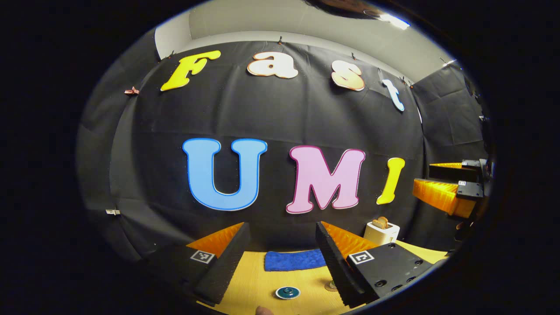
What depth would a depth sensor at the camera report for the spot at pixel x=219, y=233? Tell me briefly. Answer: About 10.9 cm.
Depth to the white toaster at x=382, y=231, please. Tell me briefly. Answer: Roughly 46.4 cm from the viewpoint.
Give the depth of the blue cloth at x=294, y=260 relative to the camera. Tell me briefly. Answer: Approximately 49.7 cm.
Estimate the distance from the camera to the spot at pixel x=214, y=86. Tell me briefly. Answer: Estimated at 48.4 cm.
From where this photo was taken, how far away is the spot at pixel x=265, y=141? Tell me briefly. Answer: 50.7 cm.
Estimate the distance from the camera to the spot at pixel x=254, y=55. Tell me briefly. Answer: About 52.1 cm.
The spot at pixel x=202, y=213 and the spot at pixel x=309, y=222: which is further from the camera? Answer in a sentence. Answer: The spot at pixel x=309, y=222 is the farther one.
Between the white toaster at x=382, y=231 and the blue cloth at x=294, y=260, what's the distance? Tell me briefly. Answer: Approximately 46.9 cm.
